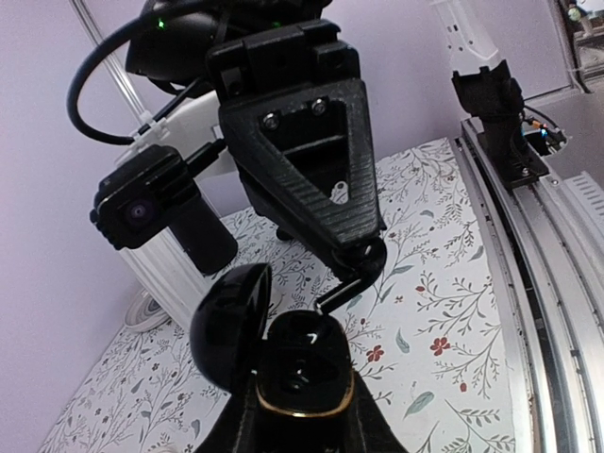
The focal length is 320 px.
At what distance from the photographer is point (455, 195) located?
1.382ft

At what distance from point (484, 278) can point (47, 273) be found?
73.5 centimetres

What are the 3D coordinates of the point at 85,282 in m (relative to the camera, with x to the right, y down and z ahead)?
(-0.461, 0.131, 0.581)

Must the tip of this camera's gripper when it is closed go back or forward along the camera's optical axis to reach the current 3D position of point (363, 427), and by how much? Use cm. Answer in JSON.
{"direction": "back", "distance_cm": 3.5}

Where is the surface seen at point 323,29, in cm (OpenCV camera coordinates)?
(1.1, -8.8, 13.0)

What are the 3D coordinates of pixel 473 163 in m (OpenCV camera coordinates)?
(0.291, -0.097, 0.480)

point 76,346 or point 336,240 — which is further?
point 76,346

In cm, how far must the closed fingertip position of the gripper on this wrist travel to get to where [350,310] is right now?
26.6

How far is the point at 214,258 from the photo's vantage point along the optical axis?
60.0 cm

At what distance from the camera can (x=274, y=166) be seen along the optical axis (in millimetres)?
116

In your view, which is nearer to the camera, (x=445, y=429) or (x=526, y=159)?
(x=445, y=429)

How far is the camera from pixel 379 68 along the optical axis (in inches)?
23.77

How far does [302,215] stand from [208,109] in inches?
3.46

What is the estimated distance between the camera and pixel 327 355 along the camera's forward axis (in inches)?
3.04

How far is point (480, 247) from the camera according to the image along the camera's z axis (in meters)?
0.317

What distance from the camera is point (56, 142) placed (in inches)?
22.95

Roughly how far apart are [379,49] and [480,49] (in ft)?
0.966

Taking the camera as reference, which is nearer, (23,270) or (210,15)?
(210,15)

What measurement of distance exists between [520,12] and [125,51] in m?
0.973

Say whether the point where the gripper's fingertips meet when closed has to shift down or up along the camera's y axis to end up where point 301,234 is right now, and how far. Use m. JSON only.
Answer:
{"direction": "up", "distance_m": 0.047}

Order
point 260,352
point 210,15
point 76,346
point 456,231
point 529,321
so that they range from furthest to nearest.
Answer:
point 76,346 > point 456,231 > point 529,321 > point 210,15 > point 260,352

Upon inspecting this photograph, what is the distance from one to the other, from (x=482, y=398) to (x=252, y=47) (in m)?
0.269

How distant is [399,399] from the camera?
0.754 feet

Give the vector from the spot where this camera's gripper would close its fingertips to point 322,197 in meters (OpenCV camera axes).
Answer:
(0.007, -0.060, 0.013)

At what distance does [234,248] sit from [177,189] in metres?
0.494

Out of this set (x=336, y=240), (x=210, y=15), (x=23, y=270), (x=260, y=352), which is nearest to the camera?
(x=260, y=352)

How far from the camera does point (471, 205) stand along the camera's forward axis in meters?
0.385
